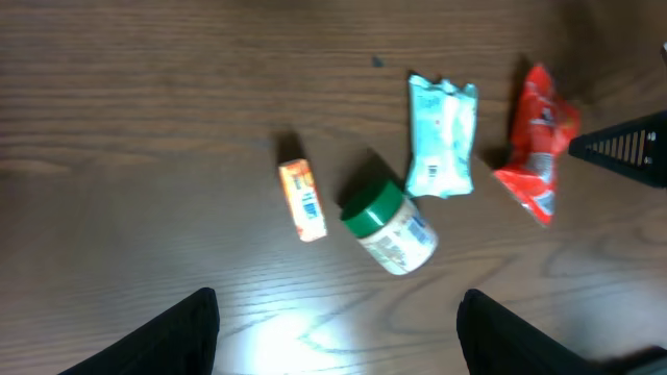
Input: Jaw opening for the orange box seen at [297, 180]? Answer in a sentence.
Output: To fit around the orange box seen at [297, 180], the fingers should spread 2.7cm.
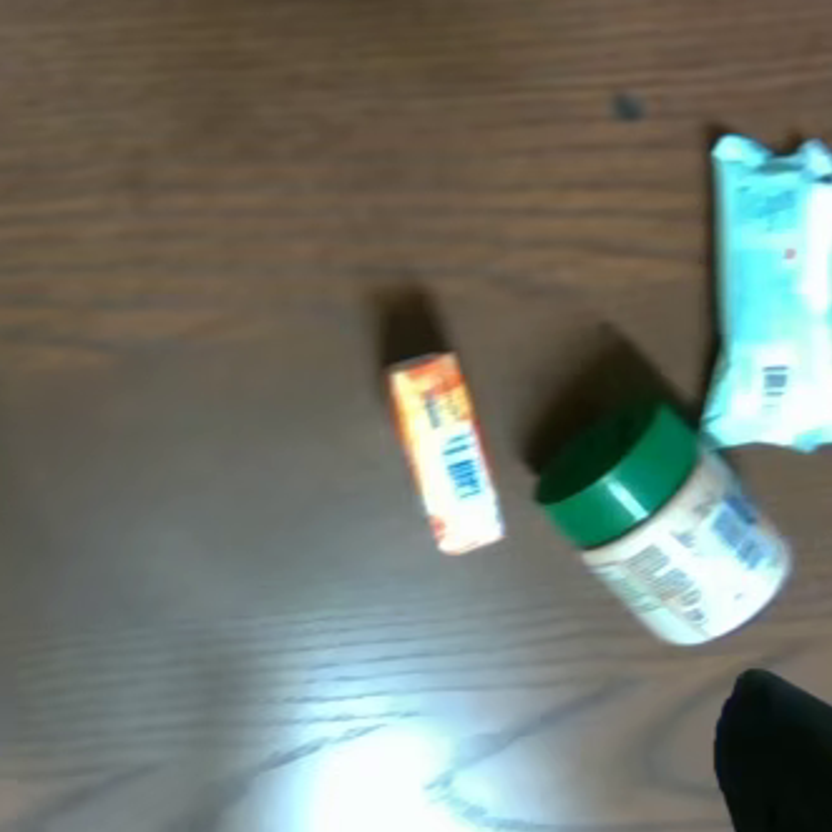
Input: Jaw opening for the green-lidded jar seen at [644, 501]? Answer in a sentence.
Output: To fit around the green-lidded jar seen at [644, 501], the fingers should spread 6.3cm.
